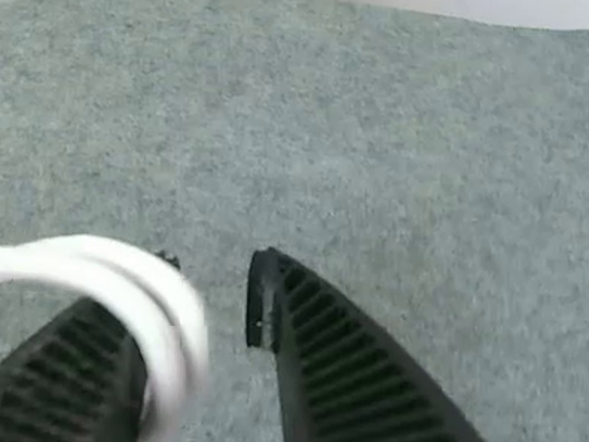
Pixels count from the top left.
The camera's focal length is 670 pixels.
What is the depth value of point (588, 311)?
0.405 meters
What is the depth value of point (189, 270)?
0.340 meters
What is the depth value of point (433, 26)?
0.468 meters
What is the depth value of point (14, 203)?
0.327 meters
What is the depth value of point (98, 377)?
0.100 meters
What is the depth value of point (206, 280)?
0.341 meters
